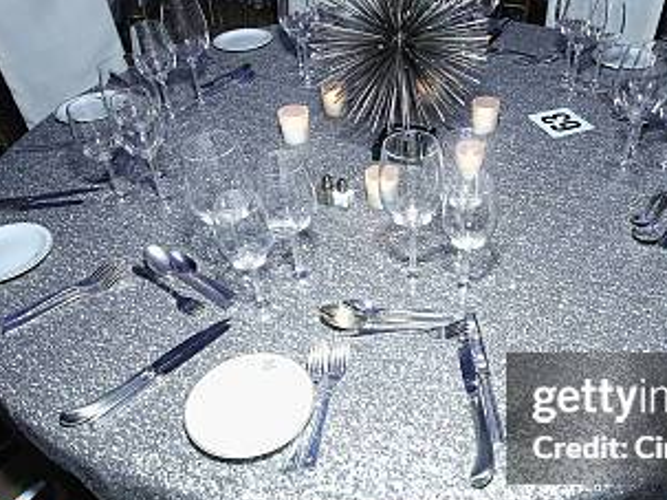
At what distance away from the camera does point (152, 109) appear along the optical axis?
5.08 ft

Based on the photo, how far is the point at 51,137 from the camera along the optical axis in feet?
5.64

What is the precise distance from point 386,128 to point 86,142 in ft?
2.14

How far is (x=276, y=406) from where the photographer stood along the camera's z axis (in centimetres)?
97

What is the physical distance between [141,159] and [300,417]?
85 cm

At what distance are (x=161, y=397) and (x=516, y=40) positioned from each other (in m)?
1.53

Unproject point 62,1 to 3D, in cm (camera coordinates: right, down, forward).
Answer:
(-85, -78, 226)

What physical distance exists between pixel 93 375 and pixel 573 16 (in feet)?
4.83

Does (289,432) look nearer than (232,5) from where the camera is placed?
Yes

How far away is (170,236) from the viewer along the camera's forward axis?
1.35m

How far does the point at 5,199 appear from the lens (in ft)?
4.90

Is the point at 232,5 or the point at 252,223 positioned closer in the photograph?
the point at 252,223

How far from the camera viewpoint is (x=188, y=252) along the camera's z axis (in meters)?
1.31

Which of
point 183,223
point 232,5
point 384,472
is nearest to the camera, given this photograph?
point 384,472

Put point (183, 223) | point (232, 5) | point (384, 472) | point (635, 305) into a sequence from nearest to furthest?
point (384, 472), point (635, 305), point (183, 223), point (232, 5)

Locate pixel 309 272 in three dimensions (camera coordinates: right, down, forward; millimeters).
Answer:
(-40, 40, 1219)

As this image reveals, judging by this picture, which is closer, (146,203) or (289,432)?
(289,432)

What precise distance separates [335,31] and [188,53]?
55 cm

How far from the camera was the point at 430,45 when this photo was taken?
4.72ft

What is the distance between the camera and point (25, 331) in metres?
1.16

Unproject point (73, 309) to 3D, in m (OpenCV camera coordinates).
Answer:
(-0.44, 0.10, 1.20)

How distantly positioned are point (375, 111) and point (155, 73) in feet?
2.15

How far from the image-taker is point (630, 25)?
2362mm
